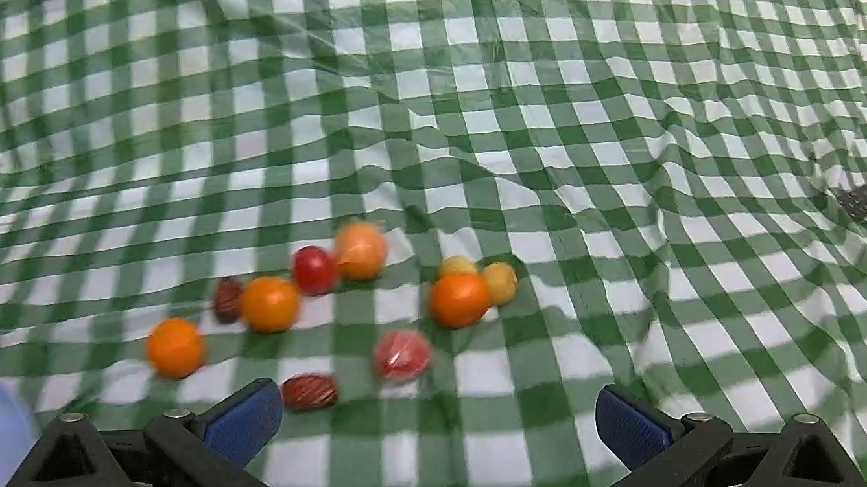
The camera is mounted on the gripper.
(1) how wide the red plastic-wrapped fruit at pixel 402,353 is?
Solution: About 32 millimetres
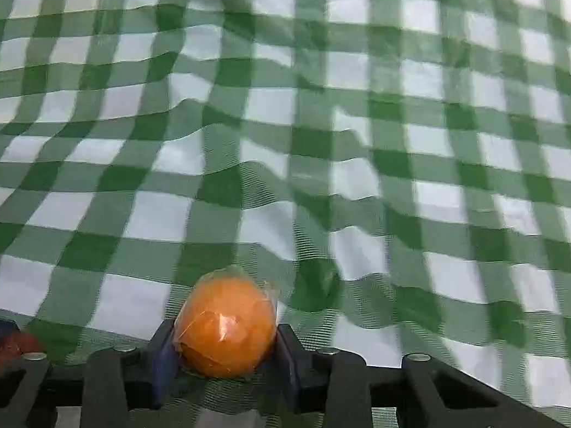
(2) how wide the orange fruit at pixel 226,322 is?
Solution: About 32 millimetres
